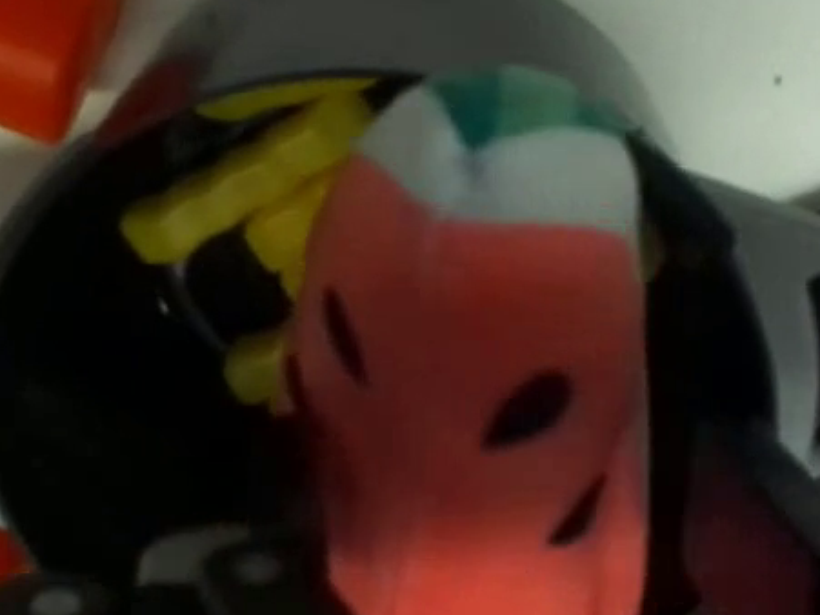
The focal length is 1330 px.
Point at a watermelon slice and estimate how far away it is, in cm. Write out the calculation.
Location: (475, 392)
Edges: (305, 431), (645, 424)
Apparent span = sqrt((645 - 305)^2 + (431 - 424)^2) = 340 px
Physical span: about 4.0 cm
Depth = focal length * physical span / apparent span = 1330 * 4.0 / 340 = 15.6 cm
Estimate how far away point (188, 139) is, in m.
0.249
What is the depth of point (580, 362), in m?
0.152
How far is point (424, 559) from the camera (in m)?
0.153
